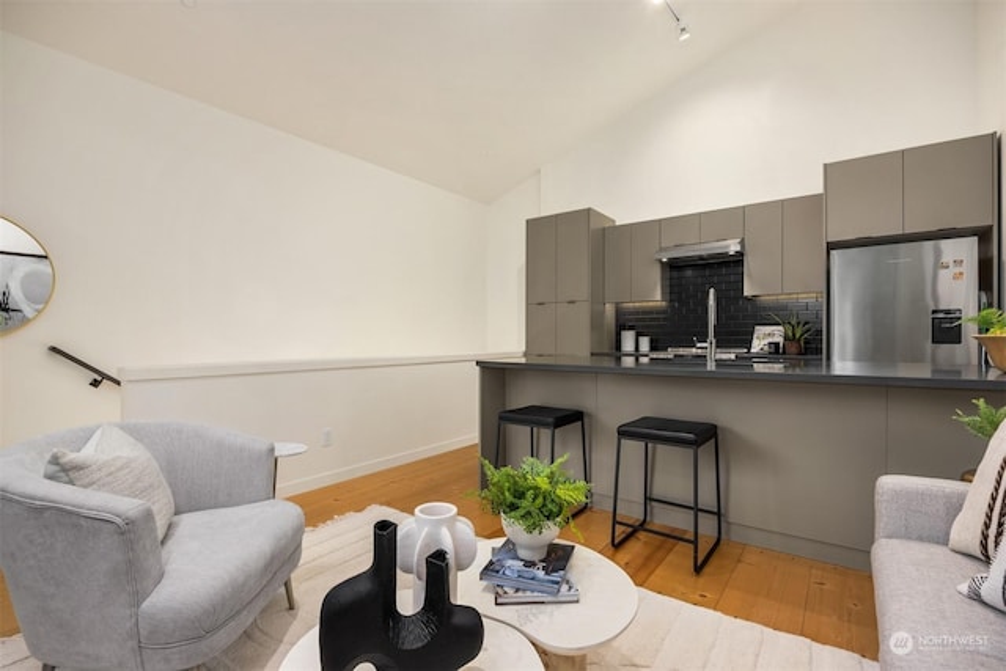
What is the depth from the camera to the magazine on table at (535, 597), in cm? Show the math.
Edge pixels: (493, 593), (578, 590)
True size parallel to the image plane ≈ 22.2 cm
Apparent size = √((578 − 493)² + (593 − 590)²) = 85 px
Focal length ≈ 470 px
Depth = focal length × true size / apparent size = 470 × 22.2 / 85 = 122.8 cm
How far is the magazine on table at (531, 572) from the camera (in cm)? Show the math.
Edge pixels: (482, 568), (566, 580)
True size parallel to the image plane ≈ 23.2 cm
Apparent size = √((566 − 482)² + (580 − 568)²) = 85 px
Depth = focal length × true size / apparent size = 470 × 23.2 / 85 = 128.3 cm
